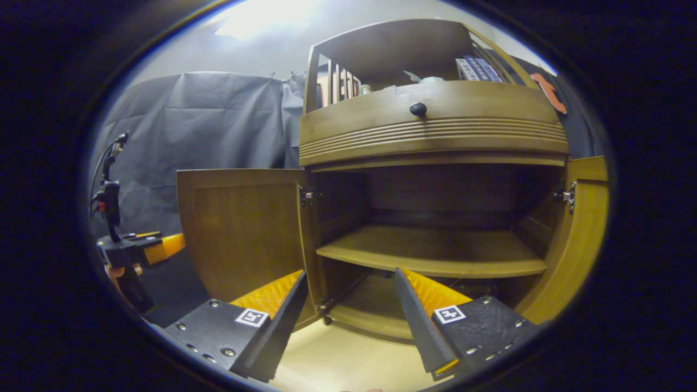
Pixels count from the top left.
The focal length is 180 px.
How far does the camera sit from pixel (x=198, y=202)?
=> Depth: 247 mm.
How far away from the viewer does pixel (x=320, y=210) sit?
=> I'd estimate 519 mm.
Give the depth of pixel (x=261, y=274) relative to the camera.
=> That's 348 mm.
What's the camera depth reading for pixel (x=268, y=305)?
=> That's 80 mm.
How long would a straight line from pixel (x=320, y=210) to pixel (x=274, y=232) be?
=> They're about 169 mm apart.
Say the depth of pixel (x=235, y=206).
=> Somewhere near 317 mm.
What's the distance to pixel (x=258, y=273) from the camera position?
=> 343 mm from the camera.
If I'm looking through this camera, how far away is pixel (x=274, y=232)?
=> Its depth is about 391 mm.
